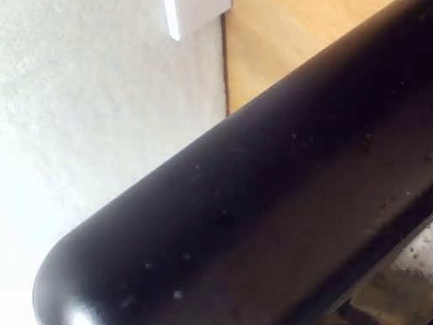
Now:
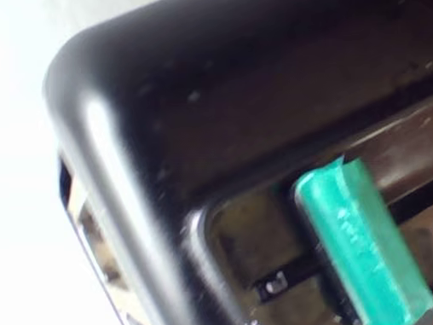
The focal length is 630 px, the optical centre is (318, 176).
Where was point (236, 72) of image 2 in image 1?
[217, 238]
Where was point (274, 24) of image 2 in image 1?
[247, 181]
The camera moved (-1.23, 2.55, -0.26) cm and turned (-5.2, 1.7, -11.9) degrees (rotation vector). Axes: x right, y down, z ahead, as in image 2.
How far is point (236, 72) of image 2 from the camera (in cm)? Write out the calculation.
In image 1: (217, 238)
Lens distortion: small
Without the rotation = (217, 238) rotated by (5.2, -1.7, 11.9) degrees = (193, 157)
Shift in y = 157 - 72 = 85 px
Pixels from centre = 157 - 176 = -19 px
Depth = (focal length · move down - pixels from centre · move ahead) / shift = (630 · 2.55 - (-19) · (-0.26)) / 85 = (1606.5 - 4.94) / 85 = 1601.56 / 85 = 18.8 cm
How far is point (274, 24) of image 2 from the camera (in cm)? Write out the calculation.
In image 1: (247, 181)
Lens distortion: small
Without the rotation = (247, 181) rotated by (5.2, -1.7, 11.9) degrees = (234, 107)
Shift in y = 107 - 24 = 83 px
Pixels from centre = 107 - 176 = -69 px
Depth = (focal length · move down - pixels from centre · move ahead) / shift = (630 · 2.55 - (-69) · (-0.26)) / 83 = (1606.5 - 17.94) / 83 = 1588.56 / 83 = 19.1 cm
